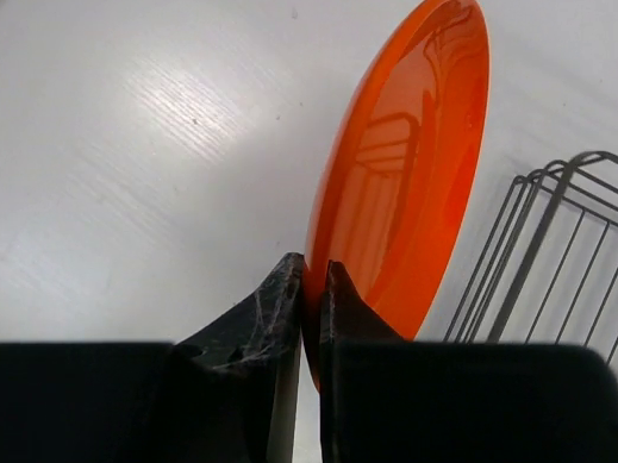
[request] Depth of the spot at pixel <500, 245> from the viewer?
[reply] 0.419 meters
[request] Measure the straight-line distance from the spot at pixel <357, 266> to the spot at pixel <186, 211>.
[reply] 0.218 meters
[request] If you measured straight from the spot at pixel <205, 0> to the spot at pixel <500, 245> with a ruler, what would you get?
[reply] 0.325 meters
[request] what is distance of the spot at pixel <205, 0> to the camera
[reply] 0.356 meters
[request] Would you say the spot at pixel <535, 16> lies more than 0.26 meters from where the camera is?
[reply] Yes
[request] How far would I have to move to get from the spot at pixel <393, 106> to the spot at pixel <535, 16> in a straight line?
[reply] 0.306 meters
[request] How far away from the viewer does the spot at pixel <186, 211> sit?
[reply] 0.377 meters
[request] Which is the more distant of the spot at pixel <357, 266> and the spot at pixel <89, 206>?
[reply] The spot at pixel <89, 206>
